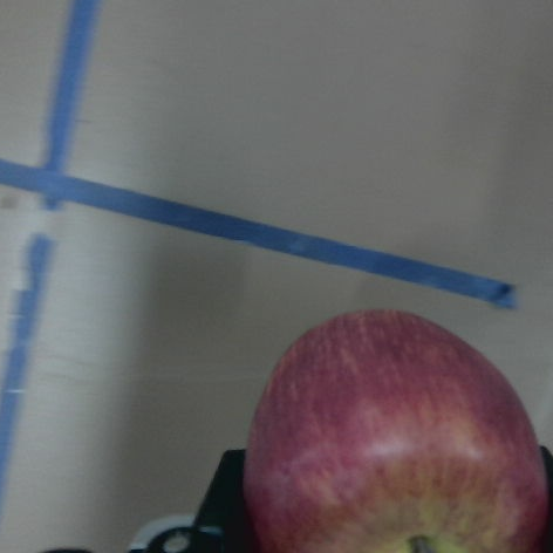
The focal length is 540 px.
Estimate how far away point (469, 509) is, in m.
0.125
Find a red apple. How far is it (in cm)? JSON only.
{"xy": [393, 444], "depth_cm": 12.5}
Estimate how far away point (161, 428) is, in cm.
24.3
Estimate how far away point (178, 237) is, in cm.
22.7
